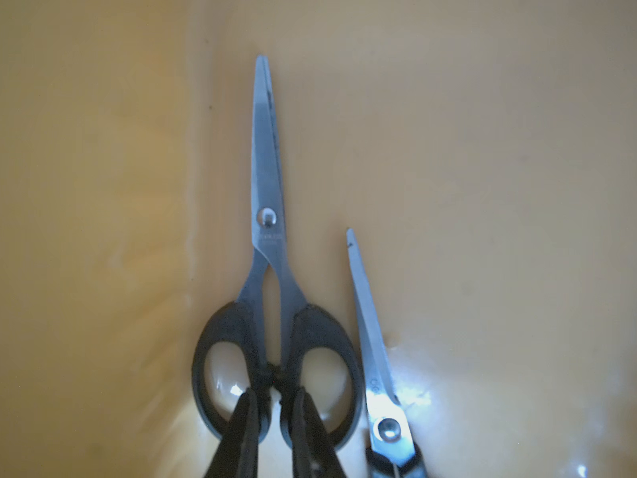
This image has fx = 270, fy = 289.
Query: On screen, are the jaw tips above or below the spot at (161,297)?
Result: Below.
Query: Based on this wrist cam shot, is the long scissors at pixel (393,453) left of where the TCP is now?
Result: No.
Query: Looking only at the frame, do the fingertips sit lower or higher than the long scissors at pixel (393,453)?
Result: Higher.
